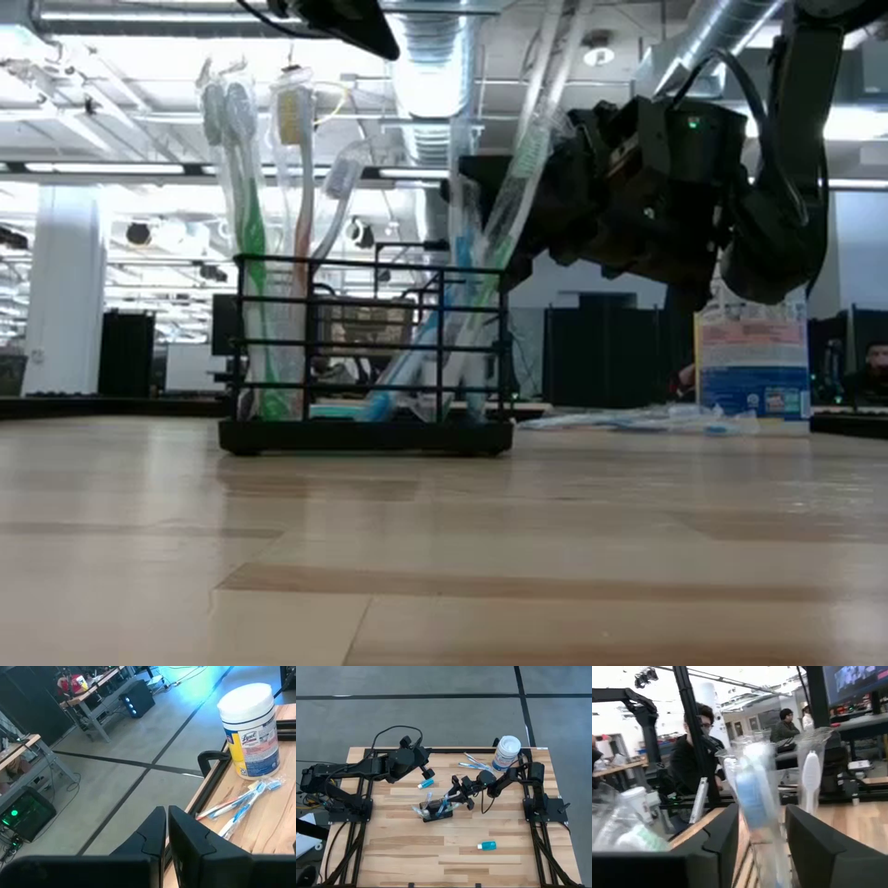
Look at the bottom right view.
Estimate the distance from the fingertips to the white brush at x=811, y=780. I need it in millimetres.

The fingertips are 70 millimetres from the white brush at x=811, y=780.

